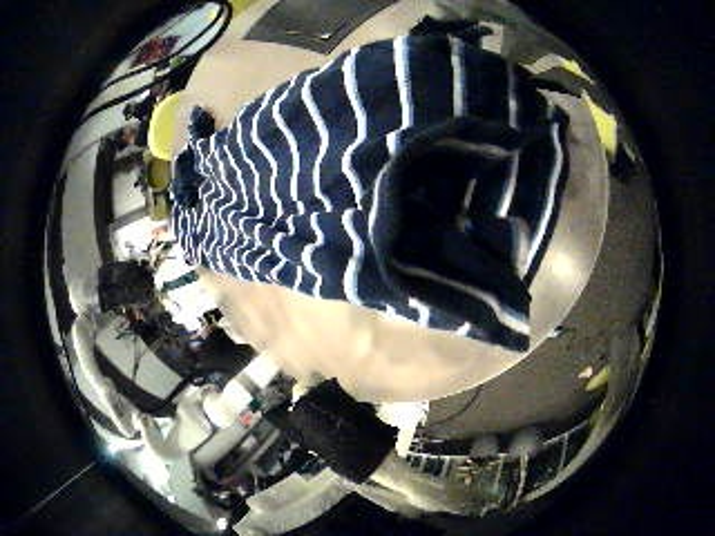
Straight-line distance, the spot at pixel (421, 412) to the spot at pixel (367, 353), in cm? Round it. Answer in JSON. Answer: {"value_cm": 26}
the depth at the spot at pixel (235, 389), in cm? Round it. Answer in JSON. Answer: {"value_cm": 38}
Distance of the spot at pixel (367, 353) from camera < 10 centimeters? Answer in JSON. Answer: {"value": false}
What's the distance from my viewpoint to the spot at pixel (421, 412), in cm? Round it. Answer in JSON. Answer: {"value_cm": 27}
ok so the spot at pixel (334, 307) and the spot at pixel (421, 333), which one is further away from the camera in this shot
Answer in JSON. Answer: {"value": "spot at pixel (334, 307)"}
quick q: the spot at pixel (396, 407) under 10 centimeters from the cam? Answer in JSON. Answer: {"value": false}
Give the depth of the spot at pixel (271, 190) relative to the camera. Answer in cm. Round it. Answer in JSON. Answer: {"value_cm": 13}
